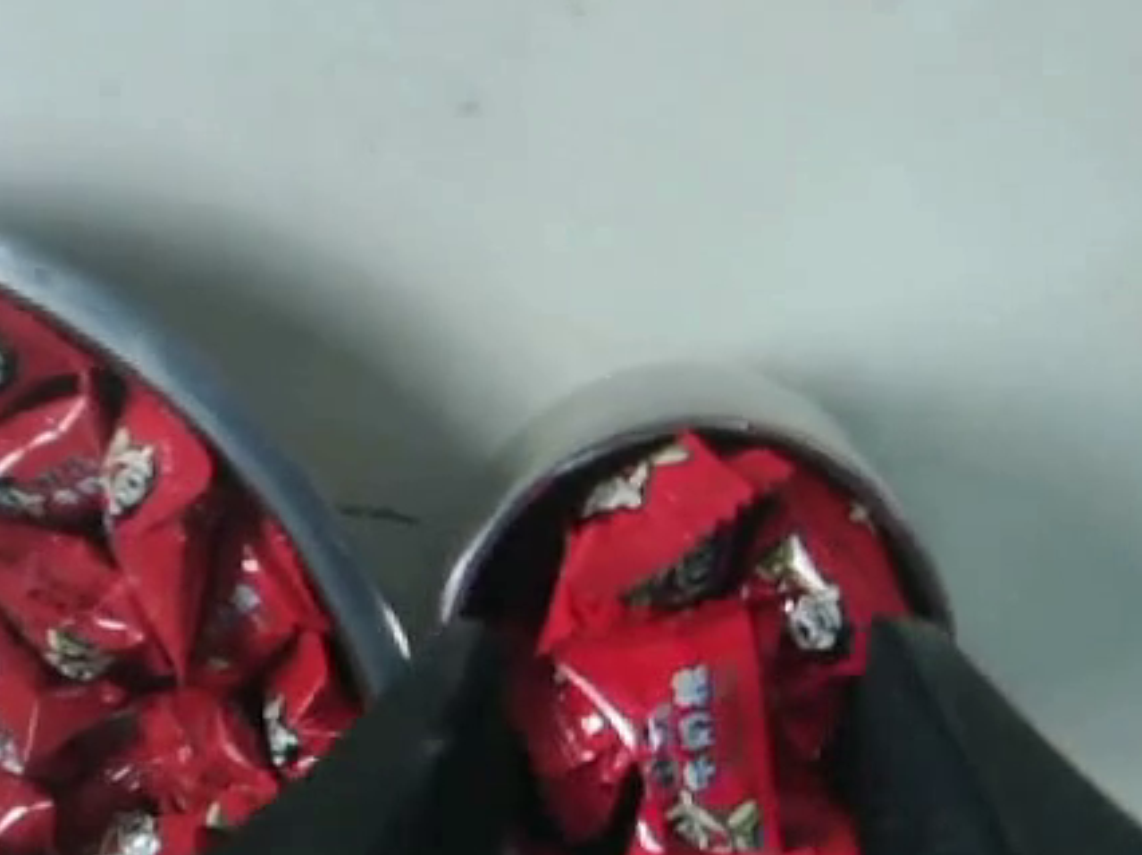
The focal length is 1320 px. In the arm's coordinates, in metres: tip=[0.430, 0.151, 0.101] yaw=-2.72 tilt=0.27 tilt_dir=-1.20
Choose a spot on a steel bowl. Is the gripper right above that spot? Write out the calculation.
Steel bowl: pixel (524, 513)
Going straight down, the gripper lands at: (679, 591)
Error right in the image ≈ -0.021 m
Error up in the image ≈ 0.007 m
Image right, in the arm's axes = (cos(yaw), sin(yaw)) = (cos(-2.72), sin(-2.72)) = (-0.912, -0.409)
Image up, in the arm's axes = (-sin(yaw), cos(yaw)) = (0.409, -0.912)
Move = error right · image right + error up · image up = -0.021 · (-0.912, -0.409) + 0.007 · (0.409, -0.912) = (0.022, 0.002) m
Goal = tip + move = (0.430, 0.151) + (0.022, 0.002) = (0.452, 0.153) m
Distance to move = √(0.022² + 0.002²) = 0.022 m
Lined up (within 0.02 m)? 0.022 ≥ 0.02, so no
